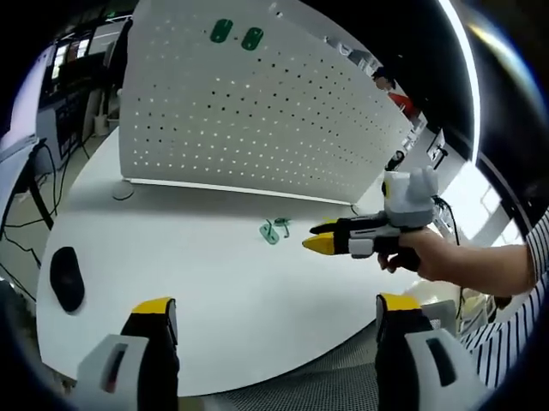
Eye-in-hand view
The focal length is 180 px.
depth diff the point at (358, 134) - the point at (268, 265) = 8 centimetres
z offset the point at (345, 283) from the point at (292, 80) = 9 centimetres
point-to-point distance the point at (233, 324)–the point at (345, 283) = 25 centimetres
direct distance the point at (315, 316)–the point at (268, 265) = 12 centimetres
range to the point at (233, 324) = 21 centimetres
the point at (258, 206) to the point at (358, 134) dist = 31 centimetres
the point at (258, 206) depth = 41 centimetres
